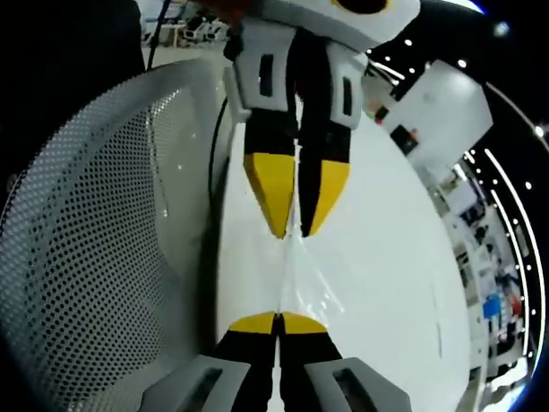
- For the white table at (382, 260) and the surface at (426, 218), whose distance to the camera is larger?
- the surface at (426, 218)
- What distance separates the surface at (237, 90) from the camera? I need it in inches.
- 3.4 inches
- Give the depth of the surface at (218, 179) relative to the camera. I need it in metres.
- 0.299 metres
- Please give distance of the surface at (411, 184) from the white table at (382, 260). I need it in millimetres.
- 513 millimetres
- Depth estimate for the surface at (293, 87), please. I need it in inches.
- 3.8 inches
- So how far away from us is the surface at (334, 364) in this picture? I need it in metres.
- 0.046 metres
